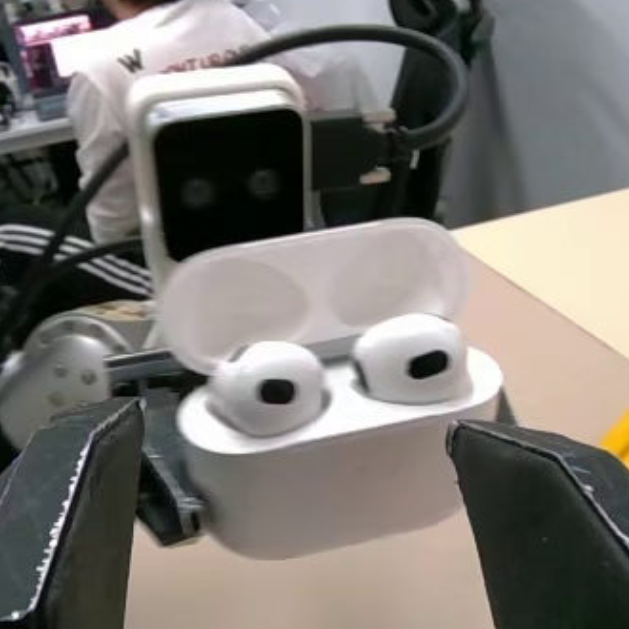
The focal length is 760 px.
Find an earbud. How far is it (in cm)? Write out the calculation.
Location: (410, 357)
Edge pixels: (355, 364), (465, 355)
Size in the image = sqrt((465 - 355)^2 + (364 - 355)^2) = 110 px
Actual size: about 2.1 cm
Depth = focal length * actual size / size in the image = 760 * 2.1 / 110 = 14.5 cm
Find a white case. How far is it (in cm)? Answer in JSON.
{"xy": [223, 307], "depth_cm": 16.6}
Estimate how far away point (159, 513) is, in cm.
15.3
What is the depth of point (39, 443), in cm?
7.7
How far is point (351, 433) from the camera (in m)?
0.137
